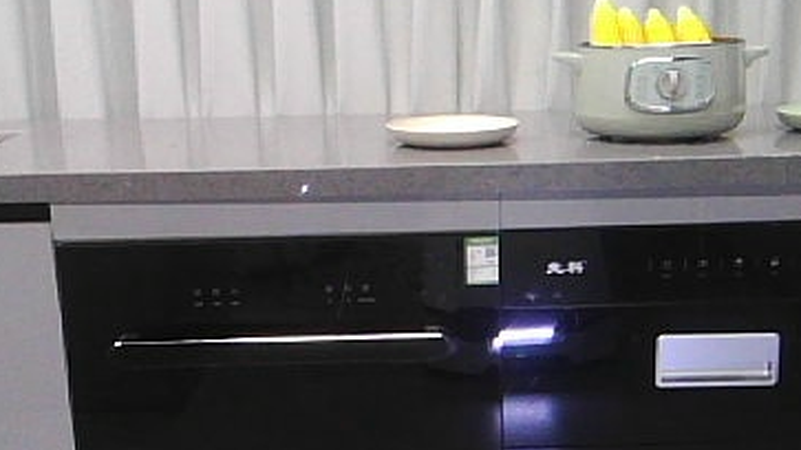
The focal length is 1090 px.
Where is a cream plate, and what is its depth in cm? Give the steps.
Position in the image: (424, 131)
Edge pixels: (389, 131), (513, 131)
Size in pixels = 513 - 389 = 124 px
True size ≈ 18.0 cm
Depth = focal length · true size / size in pixels = 1090 · 18.0 / 124 = 158.2 cm
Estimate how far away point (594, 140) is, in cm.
157.7
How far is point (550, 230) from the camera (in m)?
1.428
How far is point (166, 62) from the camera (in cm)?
204.0
